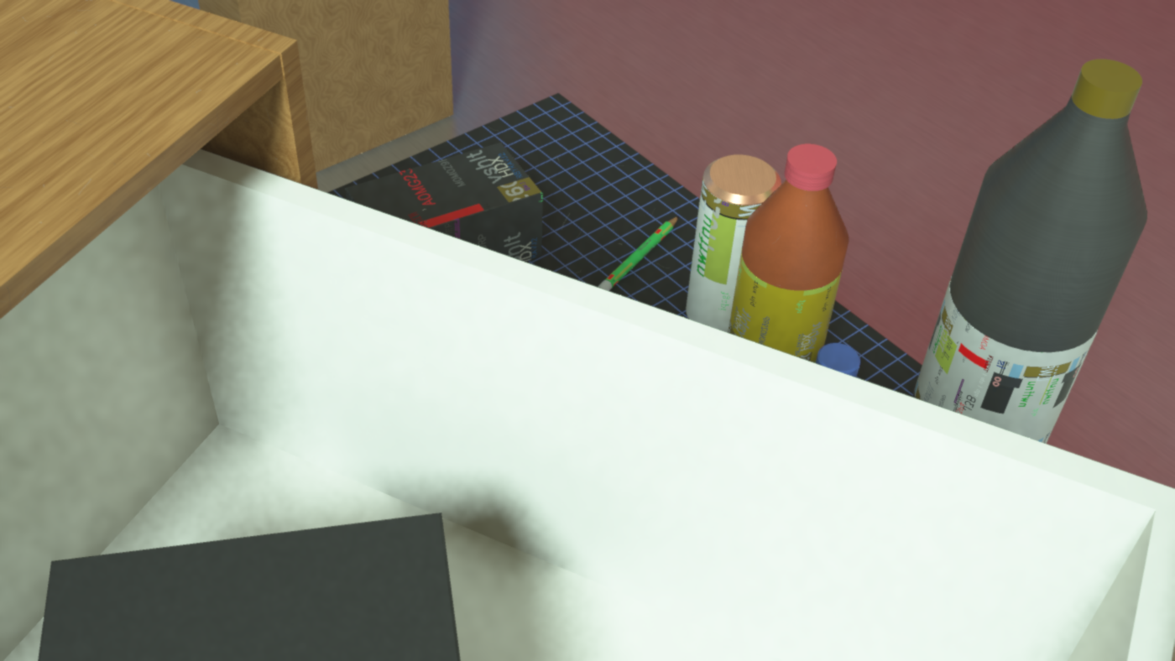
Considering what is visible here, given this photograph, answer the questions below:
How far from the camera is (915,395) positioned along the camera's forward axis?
819mm

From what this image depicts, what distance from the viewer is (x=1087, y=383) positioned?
2.126 meters

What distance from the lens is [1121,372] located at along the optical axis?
214.9cm

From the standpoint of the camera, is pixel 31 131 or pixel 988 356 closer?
pixel 31 131

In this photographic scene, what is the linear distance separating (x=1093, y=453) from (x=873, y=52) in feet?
3.806

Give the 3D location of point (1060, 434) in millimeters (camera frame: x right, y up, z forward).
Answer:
(762, -168, 2043)

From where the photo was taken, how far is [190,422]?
1.382 ft

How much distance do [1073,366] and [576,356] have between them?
497mm

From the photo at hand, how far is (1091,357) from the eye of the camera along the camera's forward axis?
2.170m

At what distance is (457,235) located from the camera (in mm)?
934

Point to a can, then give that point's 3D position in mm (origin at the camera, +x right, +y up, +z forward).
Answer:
(724, 233), at (94, 66, 864)

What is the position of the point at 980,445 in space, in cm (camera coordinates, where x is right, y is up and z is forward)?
(9.0, -2.6, 29.1)

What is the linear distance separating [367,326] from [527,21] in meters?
2.595

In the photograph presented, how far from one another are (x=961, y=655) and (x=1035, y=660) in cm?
2.0

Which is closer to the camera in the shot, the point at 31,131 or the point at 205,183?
the point at 31,131

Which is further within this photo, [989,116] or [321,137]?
[989,116]

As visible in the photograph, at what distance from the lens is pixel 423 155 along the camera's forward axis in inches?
42.49

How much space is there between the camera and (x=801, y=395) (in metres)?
0.305
